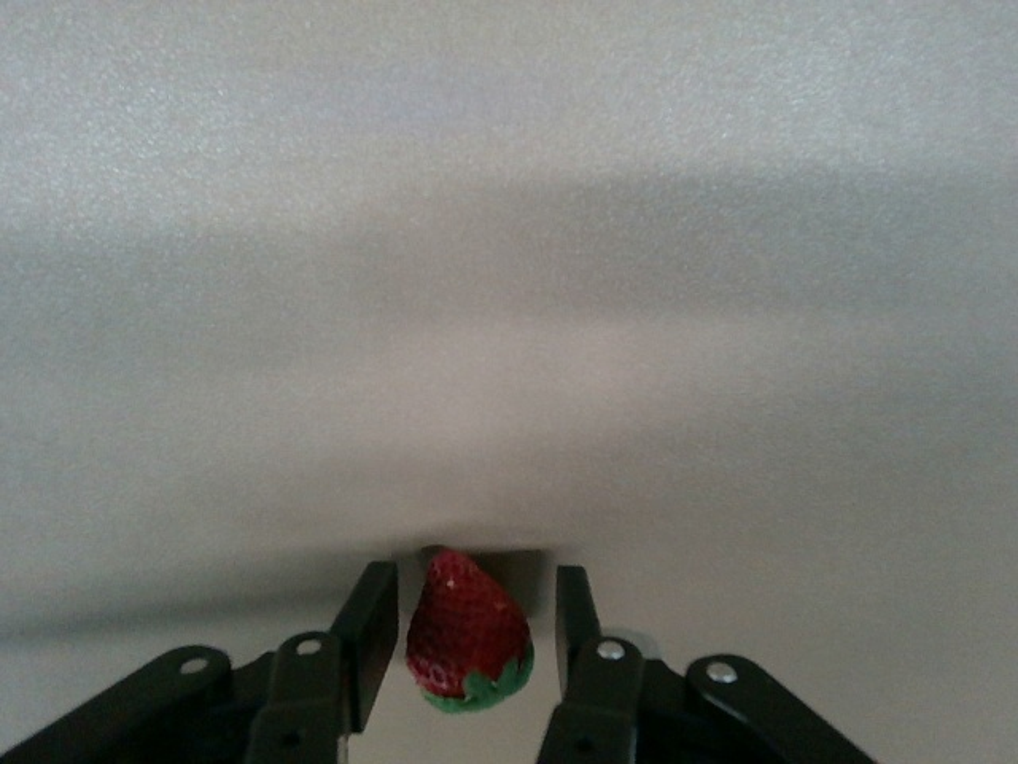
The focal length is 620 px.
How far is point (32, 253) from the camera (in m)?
0.130
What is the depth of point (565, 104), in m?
0.128
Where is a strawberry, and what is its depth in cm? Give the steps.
Location: (468, 640)
Endpoints: (420, 599), (512, 691)
Span in pixels = sqrt((512 - 420)^2 + (691 - 599)^2) = 130 px
Actual span ≈ 2.9 cm
Depth = focal length * actual span / span in pixels = 620 * 2.9 / 130 = 13.8 cm
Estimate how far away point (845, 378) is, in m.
0.152
